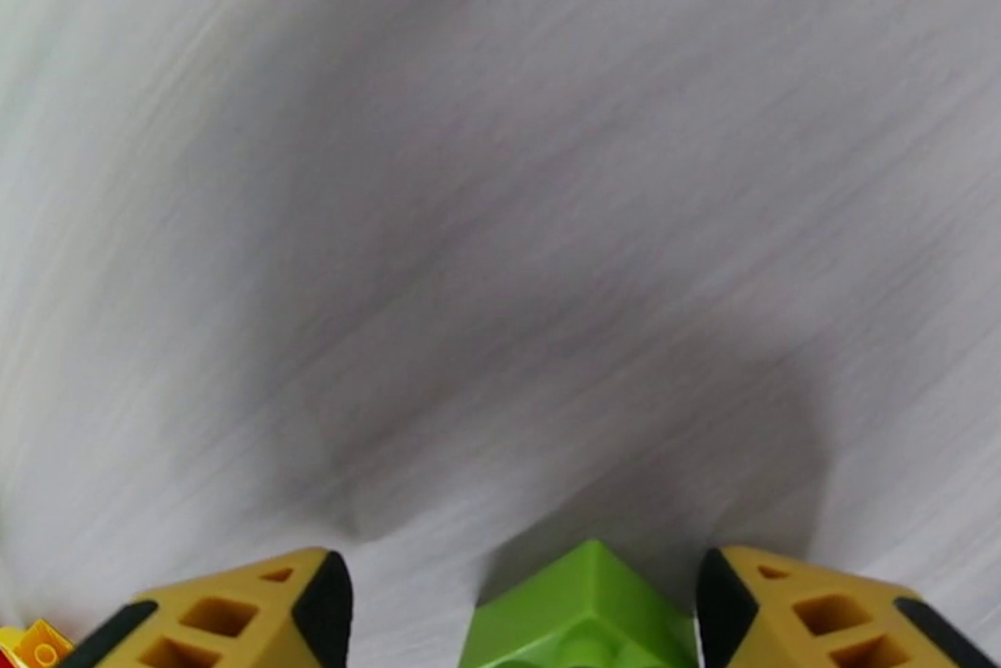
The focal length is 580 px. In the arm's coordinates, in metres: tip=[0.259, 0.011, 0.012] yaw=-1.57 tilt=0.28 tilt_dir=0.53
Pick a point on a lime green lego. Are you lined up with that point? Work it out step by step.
Lime green lego: at (580, 634)
Where the gripper would land: (547, 581)
Error right in the image ≈ 0.006 m
Error up in the image ≈ 0.004 m
Image right, in the arm's axes = (cos(yaw), sin(yaw)) = (cos(-1.57), sin(-1.57)) = (0.001, -1.000)
Image up, in the arm's axes = (-sin(yaw), cos(yaw)) = (1.000, 0.001)
Move = error right · image right + error up · image up = 0.006 · (0.001, -1.000) + 0.004 · (1.000, 0.001) = (0.004, -0.006) m
Target = tip + move = (0.259, 0.011) + (0.004, -0.006) = (0.263, 0.005) m
Length of the move = √(0.004² + (-0.006)²) = 0.007 m
Lined up (within 0.02 m)? 0.007 < 0.02, so yes
